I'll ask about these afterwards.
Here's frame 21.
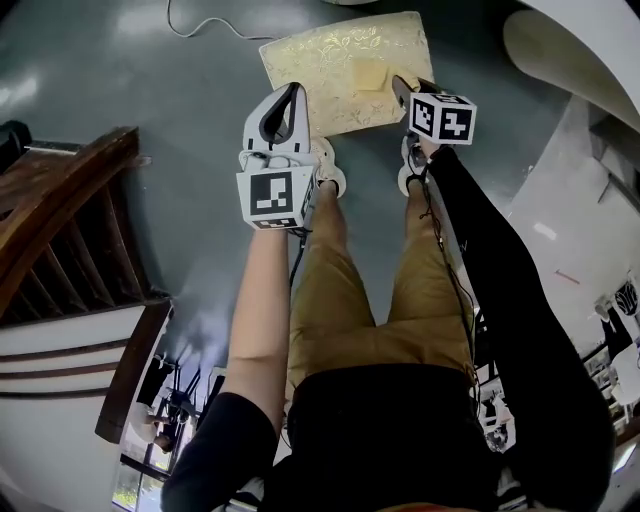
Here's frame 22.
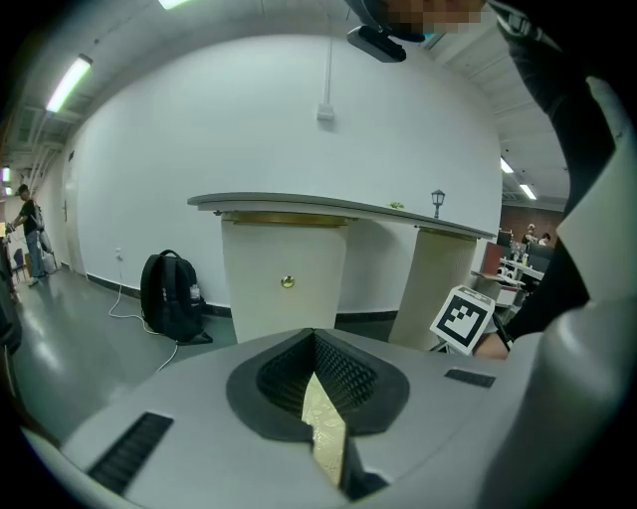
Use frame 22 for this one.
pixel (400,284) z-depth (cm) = 98.0
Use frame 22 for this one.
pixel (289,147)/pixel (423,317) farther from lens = pixel (289,147)
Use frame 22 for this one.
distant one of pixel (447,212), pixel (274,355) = pixel (447,212)
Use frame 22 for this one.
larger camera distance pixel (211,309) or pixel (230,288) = pixel (211,309)
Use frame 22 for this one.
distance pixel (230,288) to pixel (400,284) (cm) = 104.7
